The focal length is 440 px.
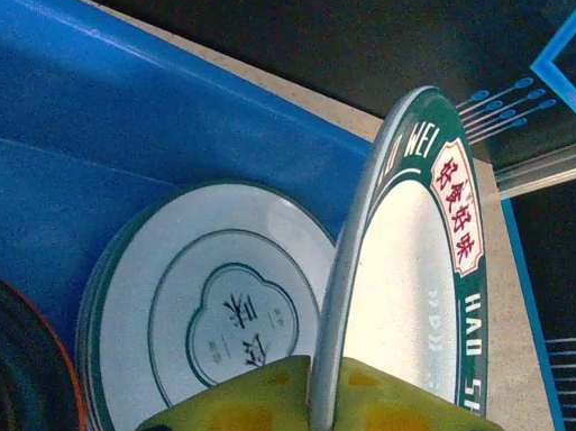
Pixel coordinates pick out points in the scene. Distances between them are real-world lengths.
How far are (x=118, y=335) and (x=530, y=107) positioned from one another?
489 millimetres

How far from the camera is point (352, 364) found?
83 mm

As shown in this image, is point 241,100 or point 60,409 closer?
point 60,409

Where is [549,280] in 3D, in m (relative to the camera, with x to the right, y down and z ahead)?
(0.399, 0.098, 0.640)

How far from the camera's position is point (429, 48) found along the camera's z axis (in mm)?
360

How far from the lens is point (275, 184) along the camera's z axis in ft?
0.884

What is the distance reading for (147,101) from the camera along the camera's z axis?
7.28 inches

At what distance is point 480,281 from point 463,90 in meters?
0.289

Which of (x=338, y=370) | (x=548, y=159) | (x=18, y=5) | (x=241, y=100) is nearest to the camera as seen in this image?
(x=338, y=370)

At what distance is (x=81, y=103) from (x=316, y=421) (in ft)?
0.550

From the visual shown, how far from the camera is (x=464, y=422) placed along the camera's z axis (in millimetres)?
62

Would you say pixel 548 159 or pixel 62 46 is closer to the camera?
pixel 62 46

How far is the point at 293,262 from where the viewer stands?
279 millimetres

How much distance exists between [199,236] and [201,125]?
0.063 metres

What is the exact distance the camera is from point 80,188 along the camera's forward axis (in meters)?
0.225

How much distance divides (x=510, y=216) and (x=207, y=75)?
25.18 inches

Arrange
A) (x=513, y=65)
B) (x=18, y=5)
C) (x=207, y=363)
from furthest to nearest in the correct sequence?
1. (x=513, y=65)
2. (x=207, y=363)
3. (x=18, y=5)

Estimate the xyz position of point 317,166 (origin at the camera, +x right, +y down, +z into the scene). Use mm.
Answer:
(17, -28, 250)

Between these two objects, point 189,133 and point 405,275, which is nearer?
point 405,275

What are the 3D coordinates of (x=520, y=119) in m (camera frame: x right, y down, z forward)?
(0.280, -0.116, 0.510)

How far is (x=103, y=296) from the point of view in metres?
0.188

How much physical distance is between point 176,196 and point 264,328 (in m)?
0.089

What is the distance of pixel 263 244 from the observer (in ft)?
0.878
